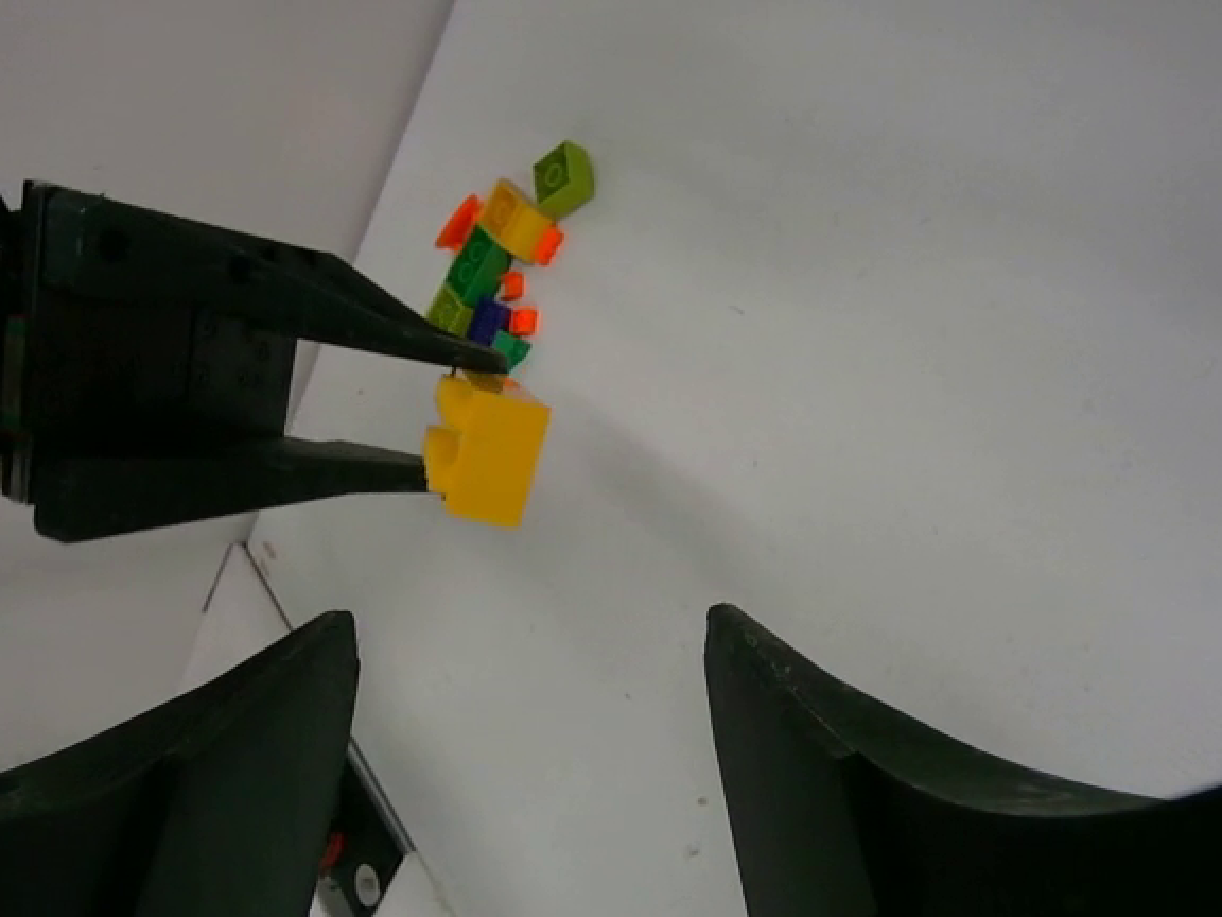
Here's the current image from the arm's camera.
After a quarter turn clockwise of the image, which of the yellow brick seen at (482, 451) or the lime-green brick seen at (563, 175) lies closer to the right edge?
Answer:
the lime-green brick
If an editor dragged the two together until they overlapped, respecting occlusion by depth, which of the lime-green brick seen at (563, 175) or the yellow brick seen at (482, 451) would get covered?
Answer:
the lime-green brick
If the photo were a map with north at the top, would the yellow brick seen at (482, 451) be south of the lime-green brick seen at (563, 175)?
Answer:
yes
